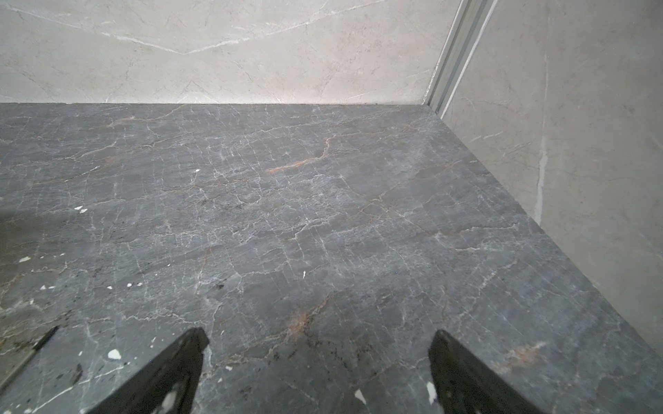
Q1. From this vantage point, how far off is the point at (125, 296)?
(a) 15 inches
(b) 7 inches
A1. b

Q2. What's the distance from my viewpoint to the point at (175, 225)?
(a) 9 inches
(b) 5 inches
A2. a

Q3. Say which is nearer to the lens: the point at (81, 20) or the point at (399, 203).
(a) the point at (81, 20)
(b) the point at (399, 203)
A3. b

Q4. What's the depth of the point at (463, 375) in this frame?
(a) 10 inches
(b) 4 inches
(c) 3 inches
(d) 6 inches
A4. c

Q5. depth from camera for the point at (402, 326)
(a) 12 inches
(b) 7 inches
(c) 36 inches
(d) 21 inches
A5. b

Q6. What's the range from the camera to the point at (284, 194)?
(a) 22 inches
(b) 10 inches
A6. b

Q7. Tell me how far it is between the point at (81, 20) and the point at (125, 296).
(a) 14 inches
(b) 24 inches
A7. a

